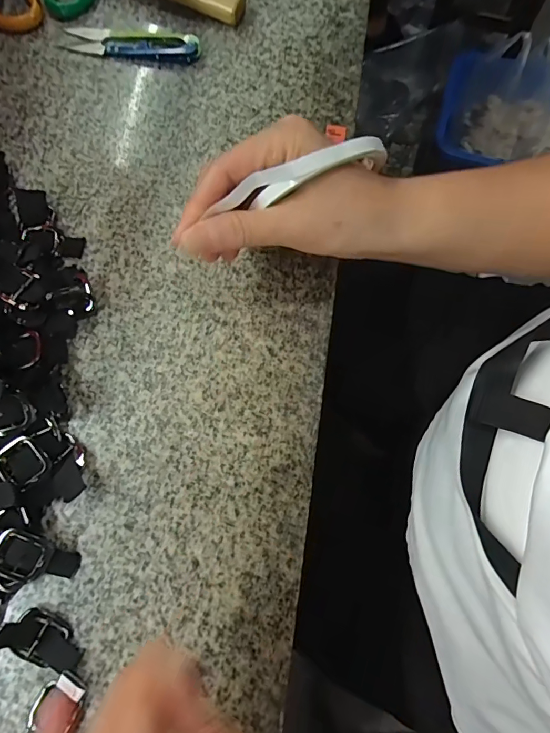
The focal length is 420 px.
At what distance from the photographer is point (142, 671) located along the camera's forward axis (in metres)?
0.17

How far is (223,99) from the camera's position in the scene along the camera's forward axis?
0.34 metres

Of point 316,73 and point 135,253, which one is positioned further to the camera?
point 316,73

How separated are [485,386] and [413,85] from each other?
1258 millimetres

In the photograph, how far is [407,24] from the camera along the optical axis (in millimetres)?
1291

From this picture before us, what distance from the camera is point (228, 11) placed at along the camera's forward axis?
344 millimetres

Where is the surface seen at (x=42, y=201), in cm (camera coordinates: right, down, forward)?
(-17.1, -12.2, 30.9)

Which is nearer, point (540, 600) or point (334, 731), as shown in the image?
point (540, 600)

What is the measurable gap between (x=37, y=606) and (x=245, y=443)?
0.501 ft

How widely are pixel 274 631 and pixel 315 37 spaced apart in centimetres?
44.3

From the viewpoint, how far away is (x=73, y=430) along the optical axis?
0.895 feet

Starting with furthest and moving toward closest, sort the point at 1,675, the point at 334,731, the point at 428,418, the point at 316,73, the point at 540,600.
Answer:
the point at 334,731 > the point at 428,418 > the point at 316,73 > the point at 1,675 > the point at 540,600

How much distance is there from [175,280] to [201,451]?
122 mm

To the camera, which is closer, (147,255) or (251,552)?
(251,552)

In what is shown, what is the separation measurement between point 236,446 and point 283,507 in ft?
0.16

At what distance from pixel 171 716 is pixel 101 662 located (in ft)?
0.33

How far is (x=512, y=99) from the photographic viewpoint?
1.08 metres

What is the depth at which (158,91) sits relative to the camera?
13.50 inches

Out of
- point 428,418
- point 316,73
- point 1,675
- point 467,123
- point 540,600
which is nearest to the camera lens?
point 540,600

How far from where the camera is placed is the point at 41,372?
10.85 inches

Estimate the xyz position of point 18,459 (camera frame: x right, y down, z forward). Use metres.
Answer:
(-0.154, 0.056, 0.252)

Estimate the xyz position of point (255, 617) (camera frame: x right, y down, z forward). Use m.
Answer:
(-0.011, 0.145, 0.244)

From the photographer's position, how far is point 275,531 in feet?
0.84
